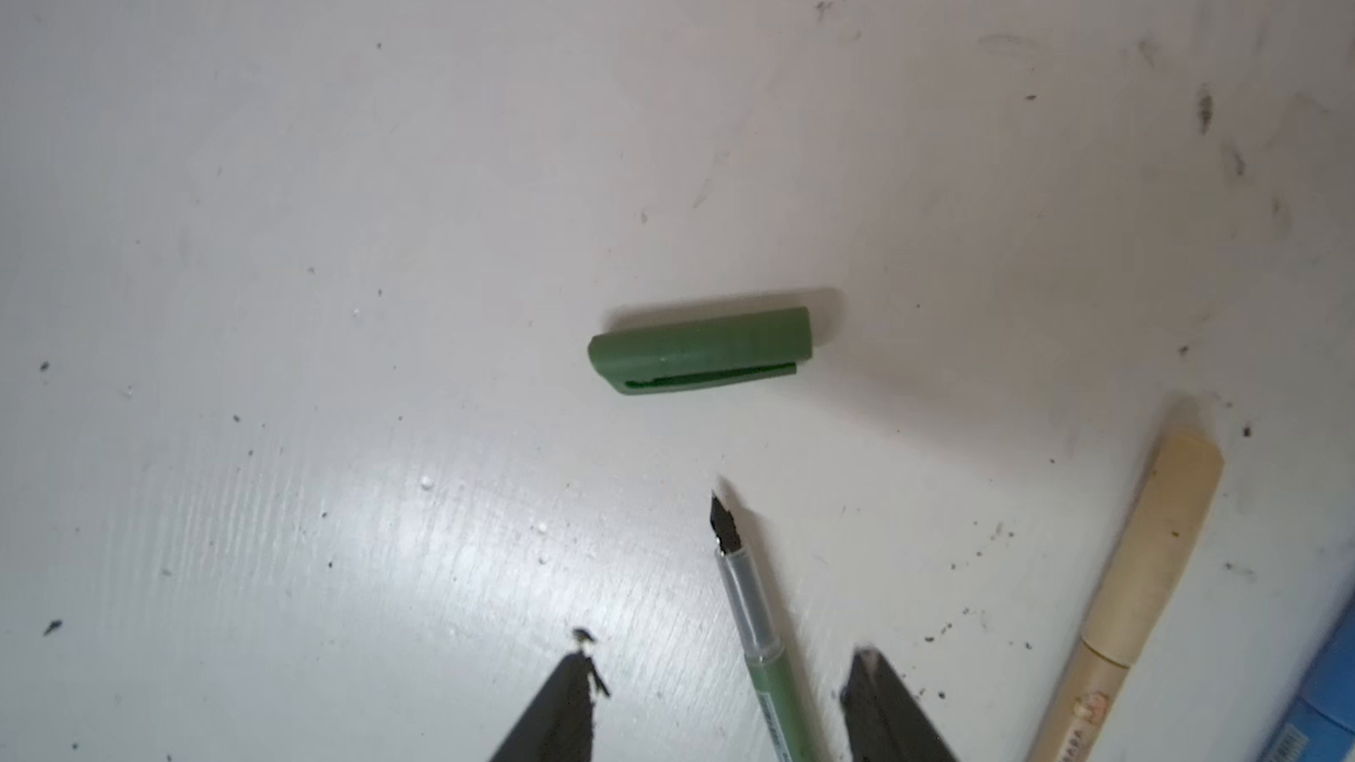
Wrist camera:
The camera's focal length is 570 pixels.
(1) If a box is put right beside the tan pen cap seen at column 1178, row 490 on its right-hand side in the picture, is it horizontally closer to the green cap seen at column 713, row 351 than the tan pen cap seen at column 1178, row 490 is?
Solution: no
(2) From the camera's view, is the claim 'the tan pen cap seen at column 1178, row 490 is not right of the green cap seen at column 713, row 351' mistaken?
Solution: yes
